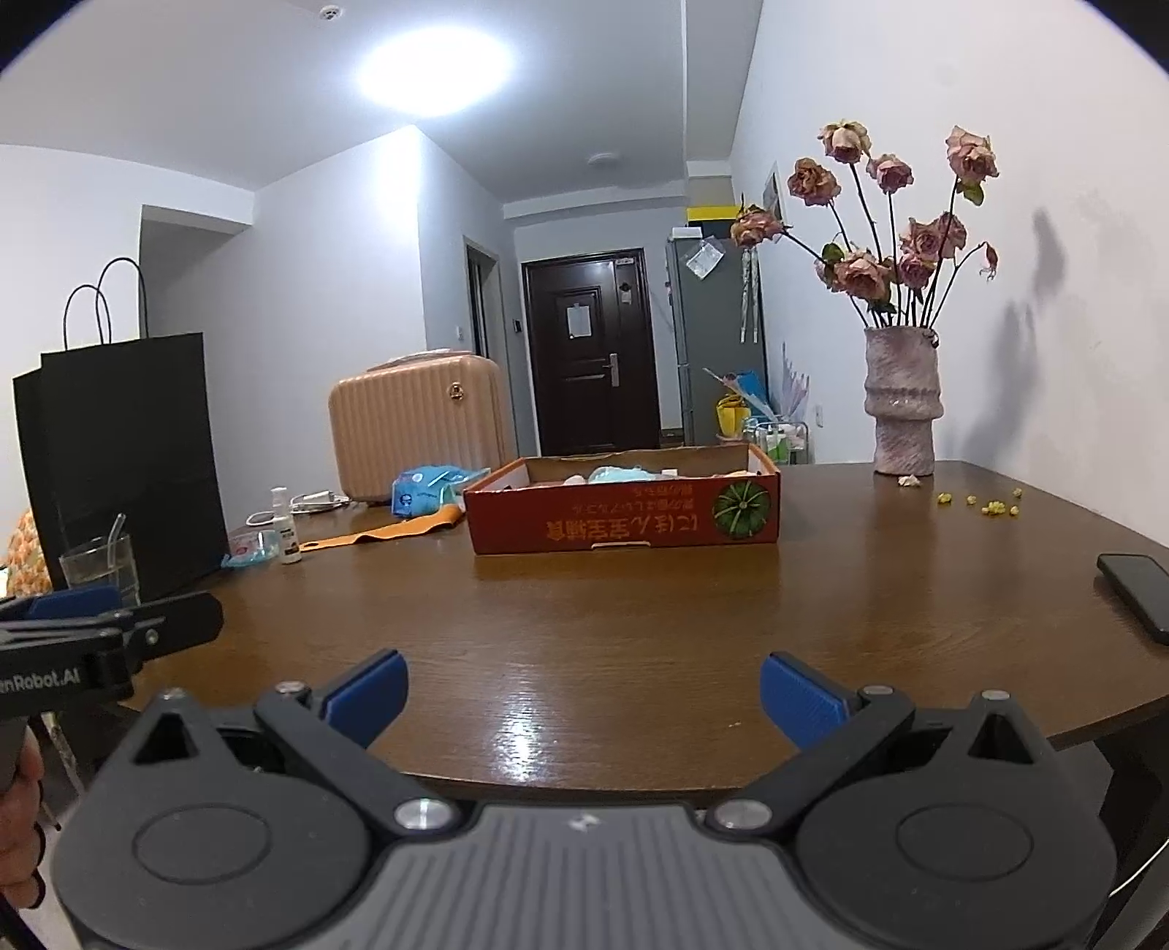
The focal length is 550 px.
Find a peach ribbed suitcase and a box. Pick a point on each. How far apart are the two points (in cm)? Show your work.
Peach ribbed suitcase: pixel (436, 407), depth ≈ 85.8 cm
Box: pixel (521, 509), depth ≈ 56.4 cm
Offset across the image ≈ 25.4 cm
Depth offset = 85.8 − 56.4 = 29.4 cm
Total distance = √(offset across the image² + depth offset²) = √(25.4² + 29.4²) = 38.9 cm
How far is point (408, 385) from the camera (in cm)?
85.5
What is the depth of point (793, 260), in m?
2.104
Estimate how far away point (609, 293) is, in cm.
479.4
